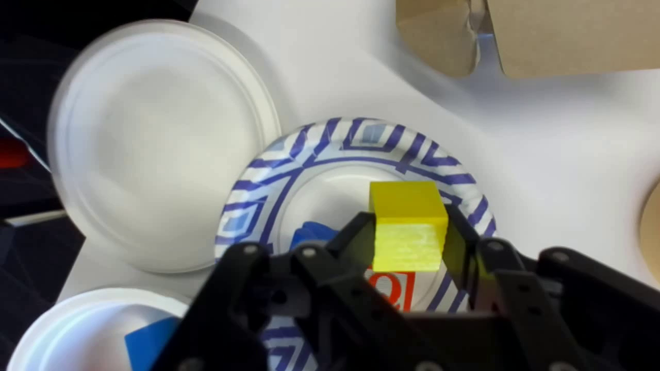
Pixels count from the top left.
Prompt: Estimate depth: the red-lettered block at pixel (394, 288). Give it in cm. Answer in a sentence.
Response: The camera is separated from the red-lettered block at pixel (394, 288) by 9.7 cm.

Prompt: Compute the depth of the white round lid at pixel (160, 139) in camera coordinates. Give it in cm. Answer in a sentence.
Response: Looking through the camera, the white round lid at pixel (160, 139) is about 24.2 cm away.

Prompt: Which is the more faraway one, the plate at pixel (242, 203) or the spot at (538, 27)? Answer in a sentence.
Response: Depth comparison of the plate at pixel (242, 203) and the spot at (538, 27): the farther is the plate at pixel (242, 203).

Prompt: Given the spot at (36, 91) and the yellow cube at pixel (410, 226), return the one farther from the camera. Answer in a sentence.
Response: Comparing how far the spot at (36, 91) and the yellow cube at pixel (410, 226) are from the camera, the farther is the spot at (36, 91).

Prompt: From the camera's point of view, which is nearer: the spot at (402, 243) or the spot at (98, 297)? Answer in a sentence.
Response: Comparing how far the spot at (402, 243) and the spot at (98, 297) are from the camera, the nearer is the spot at (402, 243).

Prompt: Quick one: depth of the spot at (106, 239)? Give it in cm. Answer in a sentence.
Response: The distance from the camera to the spot at (106, 239) is 24.0 cm.

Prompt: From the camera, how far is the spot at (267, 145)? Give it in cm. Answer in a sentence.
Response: In this image, the depth of the spot at (267, 145) is roughly 22.1 cm.

